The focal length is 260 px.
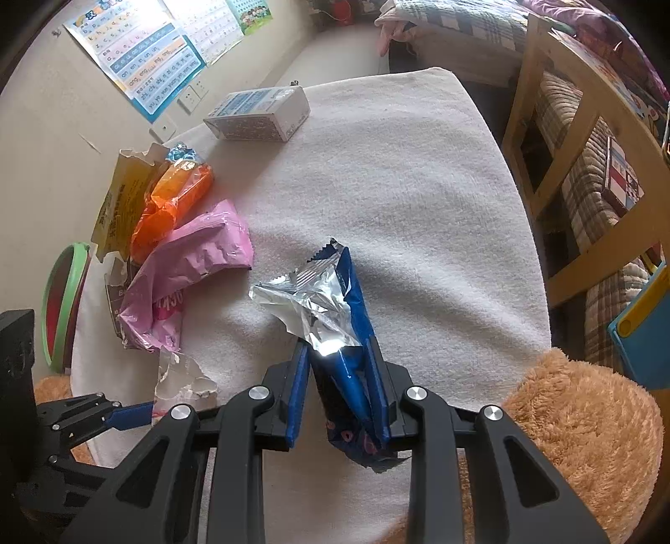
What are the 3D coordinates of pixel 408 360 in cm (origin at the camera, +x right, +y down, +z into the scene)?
(4.1, 4.3, 13.4)

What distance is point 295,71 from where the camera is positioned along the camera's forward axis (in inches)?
44.00

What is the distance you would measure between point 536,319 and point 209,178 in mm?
287

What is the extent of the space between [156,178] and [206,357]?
0.542 ft

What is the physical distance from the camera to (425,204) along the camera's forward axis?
16.2 cm

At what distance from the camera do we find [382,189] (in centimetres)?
17.4

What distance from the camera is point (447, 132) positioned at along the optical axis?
178mm

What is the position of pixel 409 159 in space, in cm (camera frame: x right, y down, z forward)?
(5.7, -9.5, 17.7)

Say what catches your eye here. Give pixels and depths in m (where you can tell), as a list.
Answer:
- blue wrapper [356, 293]: 0.133 m
- brown plush toy [586, 426]

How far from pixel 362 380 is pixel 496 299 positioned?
0.094 metres

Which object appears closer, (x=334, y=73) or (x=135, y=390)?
(x=135, y=390)

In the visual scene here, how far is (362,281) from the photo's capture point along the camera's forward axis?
0.155 m

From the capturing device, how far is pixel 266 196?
0.201m

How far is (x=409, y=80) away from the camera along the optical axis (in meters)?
0.215

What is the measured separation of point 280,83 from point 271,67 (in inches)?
5.03

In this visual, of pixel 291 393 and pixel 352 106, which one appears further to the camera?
pixel 352 106

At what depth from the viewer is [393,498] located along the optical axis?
0.107 metres

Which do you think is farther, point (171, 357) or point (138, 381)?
point (138, 381)
